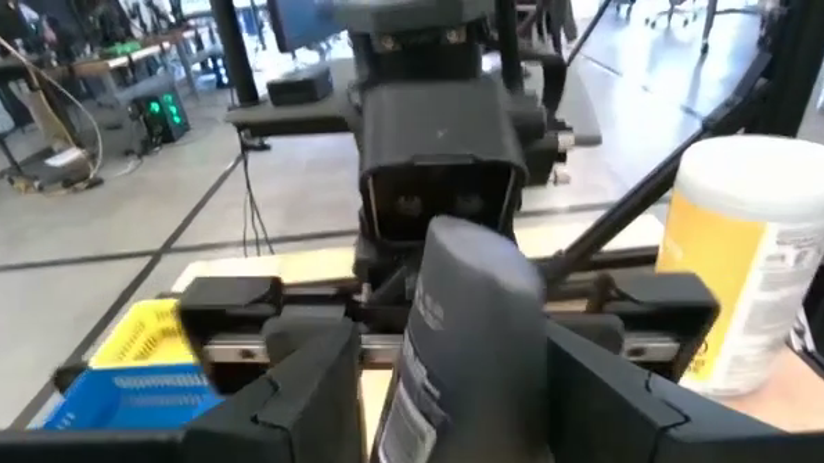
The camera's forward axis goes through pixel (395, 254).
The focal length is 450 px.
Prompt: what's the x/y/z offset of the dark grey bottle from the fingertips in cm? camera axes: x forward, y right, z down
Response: (-2.6, 0.2, 1.5)

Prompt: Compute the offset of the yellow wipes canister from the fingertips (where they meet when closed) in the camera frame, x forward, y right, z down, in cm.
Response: (21.1, 24.6, -4.2)

